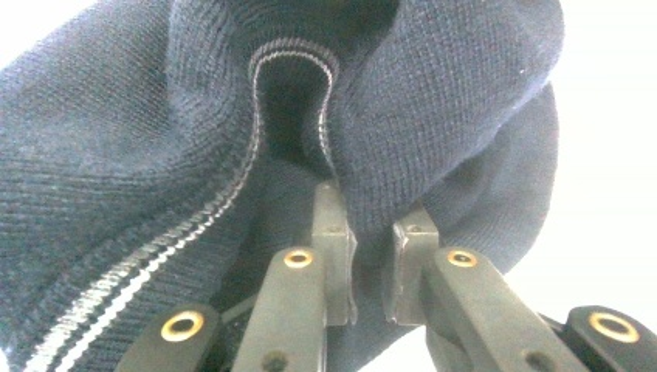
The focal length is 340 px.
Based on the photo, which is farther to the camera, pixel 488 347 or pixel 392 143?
pixel 392 143

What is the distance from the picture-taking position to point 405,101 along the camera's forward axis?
0.268 feet

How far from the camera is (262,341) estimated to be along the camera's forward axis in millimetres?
53

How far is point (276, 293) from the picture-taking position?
63mm

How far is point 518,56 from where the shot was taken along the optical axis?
8.0cm

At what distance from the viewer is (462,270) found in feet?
0.220

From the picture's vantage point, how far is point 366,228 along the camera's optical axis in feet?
0.282

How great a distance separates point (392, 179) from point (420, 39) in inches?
1.35

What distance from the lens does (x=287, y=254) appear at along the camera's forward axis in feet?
0.240

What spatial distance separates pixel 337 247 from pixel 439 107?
4.2 cm

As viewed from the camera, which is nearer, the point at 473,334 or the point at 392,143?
the point at 473,334

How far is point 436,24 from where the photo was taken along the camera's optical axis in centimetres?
8.0

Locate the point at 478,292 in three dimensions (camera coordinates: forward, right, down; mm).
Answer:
(61, 28, 20)

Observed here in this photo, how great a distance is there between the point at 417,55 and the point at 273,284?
0.203ft

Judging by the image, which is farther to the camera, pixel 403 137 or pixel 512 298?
pixel 403 137

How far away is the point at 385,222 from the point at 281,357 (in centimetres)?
4.4

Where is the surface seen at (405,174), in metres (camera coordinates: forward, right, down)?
(0.083, 0.019, -0.003)

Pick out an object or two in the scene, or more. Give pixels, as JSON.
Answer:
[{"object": "sweater", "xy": [140, 155]}]
